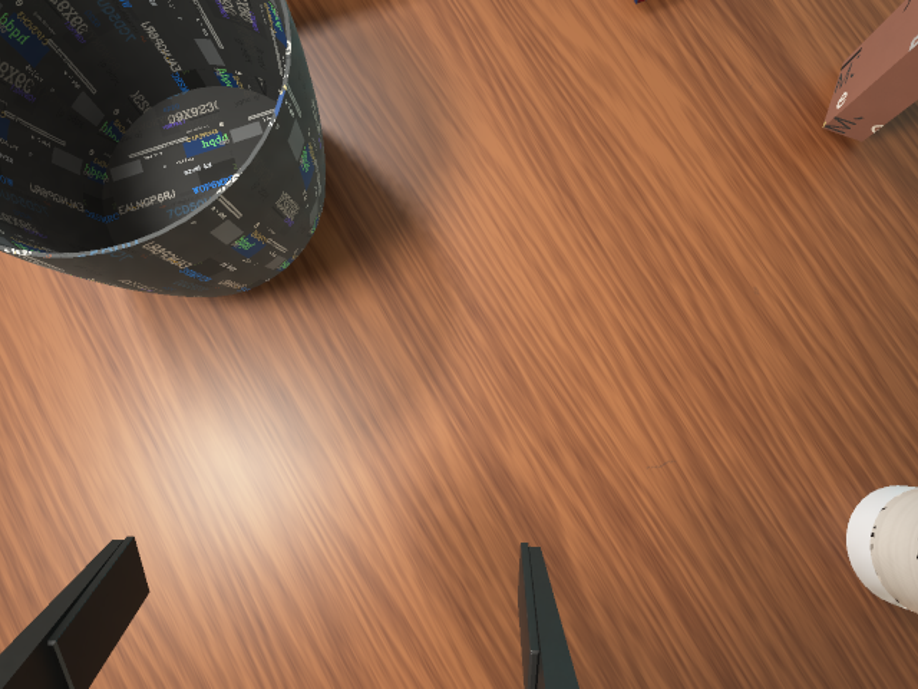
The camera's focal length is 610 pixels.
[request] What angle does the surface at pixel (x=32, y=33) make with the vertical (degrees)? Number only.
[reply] 6
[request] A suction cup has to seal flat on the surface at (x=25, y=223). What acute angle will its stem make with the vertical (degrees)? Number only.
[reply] 83
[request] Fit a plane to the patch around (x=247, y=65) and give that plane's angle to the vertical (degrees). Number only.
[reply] 11
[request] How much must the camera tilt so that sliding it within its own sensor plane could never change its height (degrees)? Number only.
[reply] 9
